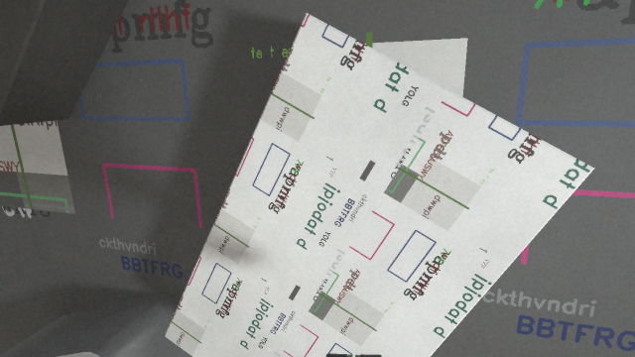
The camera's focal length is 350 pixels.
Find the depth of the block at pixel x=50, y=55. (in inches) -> Approximately 7.7 inches.
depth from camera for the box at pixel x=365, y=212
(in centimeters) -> Approximately 14.5 centimeters.
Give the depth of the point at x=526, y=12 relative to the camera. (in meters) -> Approximately 0.155 meters.
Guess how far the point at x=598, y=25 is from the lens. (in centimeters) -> Approximately 14.9 centimeters.
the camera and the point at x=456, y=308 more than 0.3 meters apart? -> No.
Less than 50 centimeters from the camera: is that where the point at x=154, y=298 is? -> Yes.
